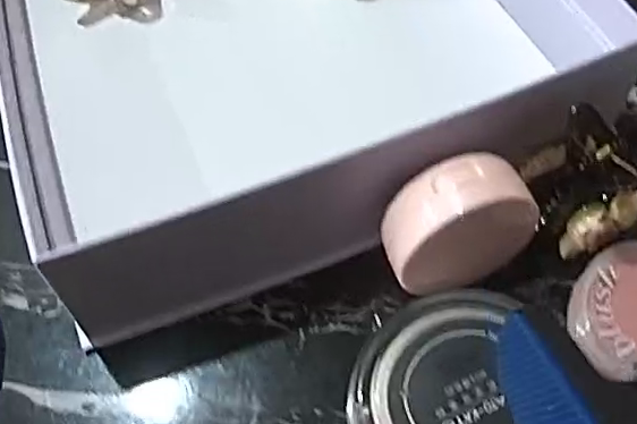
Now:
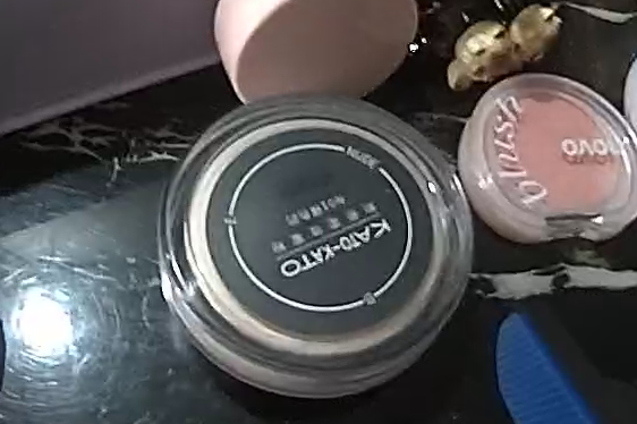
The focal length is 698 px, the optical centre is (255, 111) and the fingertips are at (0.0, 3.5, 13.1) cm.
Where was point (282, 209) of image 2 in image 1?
[442, 383]
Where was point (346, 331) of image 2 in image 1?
out of view
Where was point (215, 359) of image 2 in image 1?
out of view
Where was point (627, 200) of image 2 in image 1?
out of view
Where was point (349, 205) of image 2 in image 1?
[490, 377]
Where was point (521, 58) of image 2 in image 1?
[619, 229]
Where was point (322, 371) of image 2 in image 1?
out of view
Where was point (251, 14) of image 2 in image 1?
[414, 232]
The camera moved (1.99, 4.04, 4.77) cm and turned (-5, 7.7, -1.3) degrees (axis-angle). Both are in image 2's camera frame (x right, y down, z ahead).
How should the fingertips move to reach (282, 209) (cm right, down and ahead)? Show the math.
Match in image 1: (442, 383)
Lens distortion: too large to triangulate
Estimated depth ≈ 14.2 cm
Right of the camera = (x - centre x) · depth / focal length = (282 - 255) · 14.2 / 698 = 0.5 cm
Down from the camera = (y - centre y) · depth / focal length = (209 - 111) · 14.2 / 698 = 2.0 cm
Offset = (right, down, depth) - fingertips = (0.5, 2.0, 14.2) - (0.0, 3.5, 13.1) = (0.5, -1.5, 1.1) cm
Would the fingertips close on that exact spot? maybe
